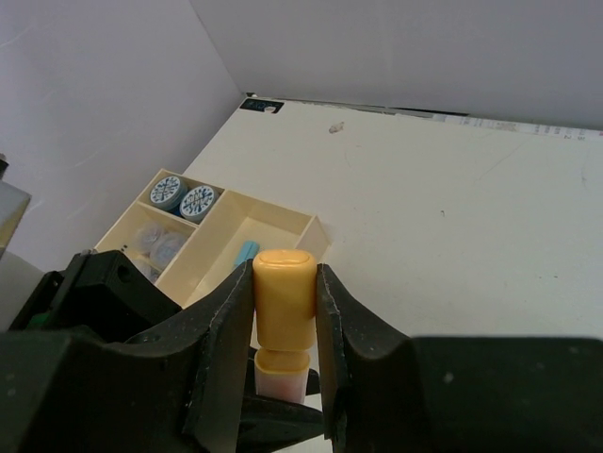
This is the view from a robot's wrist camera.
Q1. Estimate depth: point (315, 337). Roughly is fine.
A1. 0.15 m.

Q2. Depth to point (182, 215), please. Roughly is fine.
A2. 0.57 m.

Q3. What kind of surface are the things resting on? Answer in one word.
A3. Table

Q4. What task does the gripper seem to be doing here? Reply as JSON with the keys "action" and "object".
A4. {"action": "holding", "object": "orange and pink item"}

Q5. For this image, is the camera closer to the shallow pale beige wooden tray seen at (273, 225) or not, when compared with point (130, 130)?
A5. Yes.

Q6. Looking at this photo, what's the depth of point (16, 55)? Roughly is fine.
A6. 0.52 m.

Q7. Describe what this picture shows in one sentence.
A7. A black gripper holds an orange and pink object above a pale tabletop, with a beige divided tray holding a few small items behind it.

